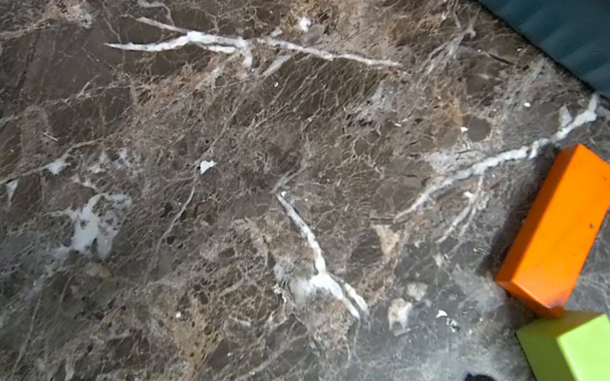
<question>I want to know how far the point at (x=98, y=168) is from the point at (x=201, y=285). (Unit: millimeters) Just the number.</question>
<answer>77</answer>
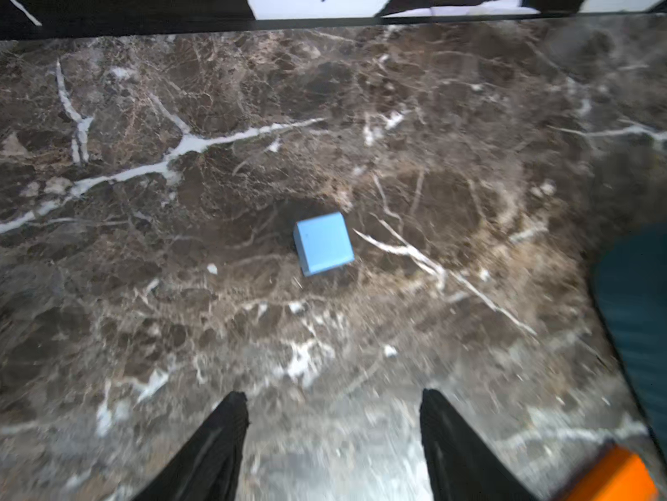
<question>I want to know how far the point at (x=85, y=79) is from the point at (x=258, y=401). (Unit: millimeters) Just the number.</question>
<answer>236</answer>
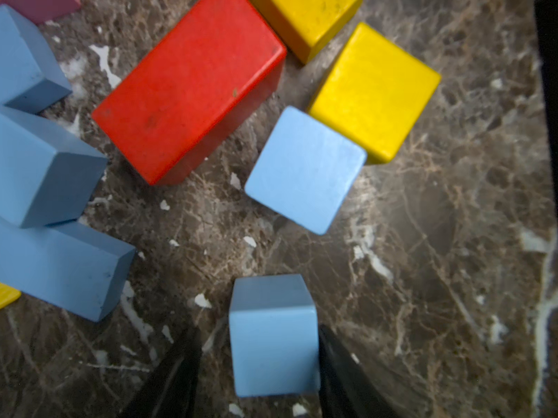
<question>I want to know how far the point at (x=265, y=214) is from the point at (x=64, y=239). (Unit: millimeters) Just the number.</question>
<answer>82</answer>
